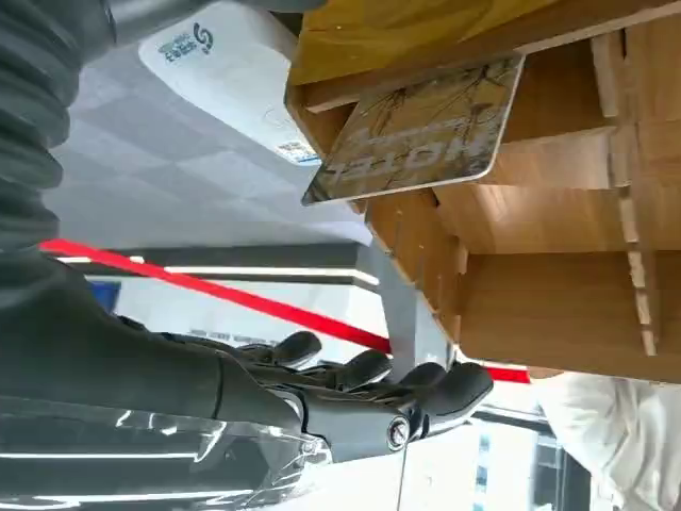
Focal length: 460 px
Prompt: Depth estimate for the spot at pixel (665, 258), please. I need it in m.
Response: 0.212 meters

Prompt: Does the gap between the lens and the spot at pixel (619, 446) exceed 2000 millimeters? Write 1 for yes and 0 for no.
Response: 0

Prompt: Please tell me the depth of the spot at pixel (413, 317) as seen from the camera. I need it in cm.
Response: 136.9 centimeters

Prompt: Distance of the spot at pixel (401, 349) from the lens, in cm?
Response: 134.5 centimeters

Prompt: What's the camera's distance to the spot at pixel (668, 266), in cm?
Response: 21.0 centimeters

